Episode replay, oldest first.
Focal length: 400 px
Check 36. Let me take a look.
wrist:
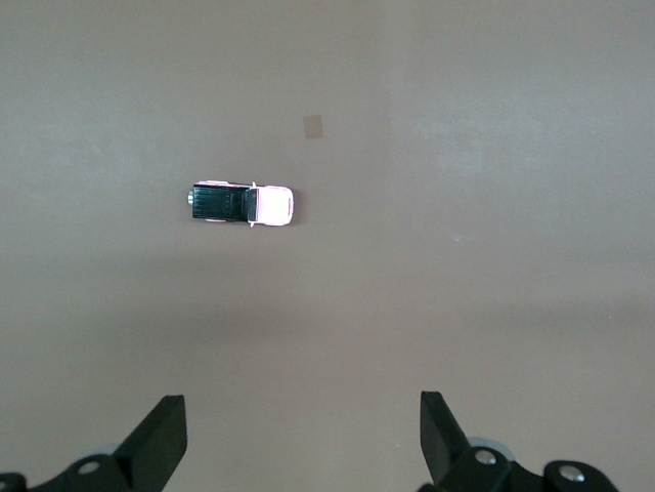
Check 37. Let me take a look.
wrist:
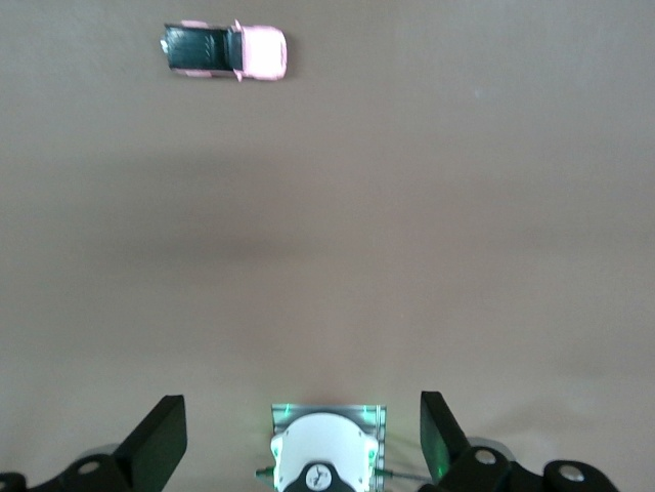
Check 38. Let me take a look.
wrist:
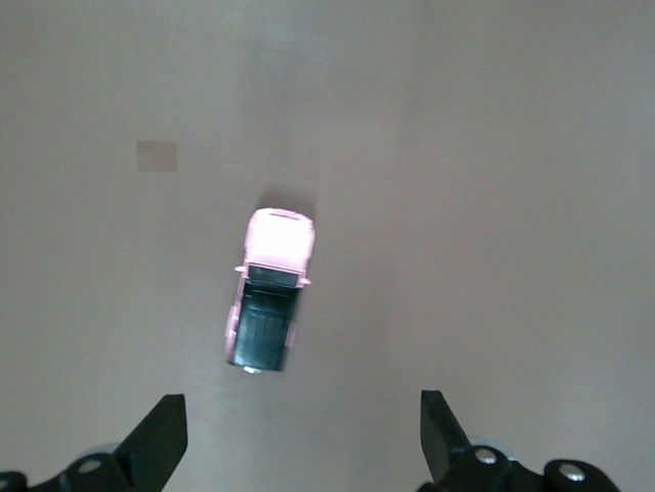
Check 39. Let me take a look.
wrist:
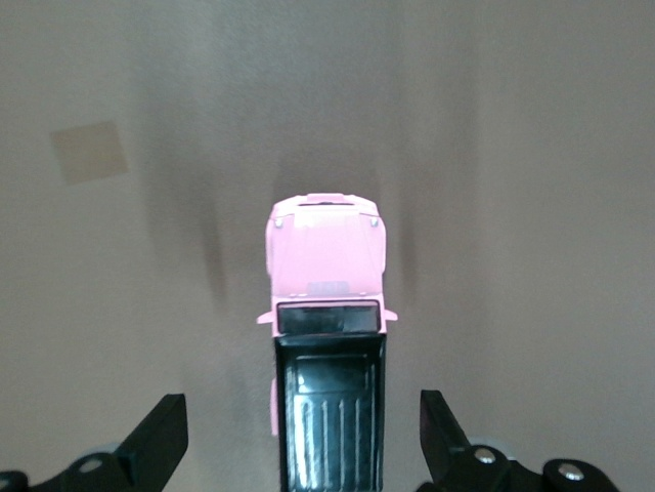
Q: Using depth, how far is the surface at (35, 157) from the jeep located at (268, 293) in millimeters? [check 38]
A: 202 millimeters
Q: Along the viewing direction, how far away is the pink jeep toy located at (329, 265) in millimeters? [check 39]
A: 157 millimeters
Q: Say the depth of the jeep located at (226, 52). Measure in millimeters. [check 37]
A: 422 millimeters
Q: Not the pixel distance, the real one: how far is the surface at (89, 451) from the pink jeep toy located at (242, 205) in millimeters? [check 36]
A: 453 millimeters
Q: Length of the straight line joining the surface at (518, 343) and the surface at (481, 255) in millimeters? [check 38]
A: 102 millimeters
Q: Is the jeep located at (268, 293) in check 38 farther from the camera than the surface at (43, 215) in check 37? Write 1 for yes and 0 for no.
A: 0
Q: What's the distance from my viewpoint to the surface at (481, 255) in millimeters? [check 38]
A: 364 millimeters
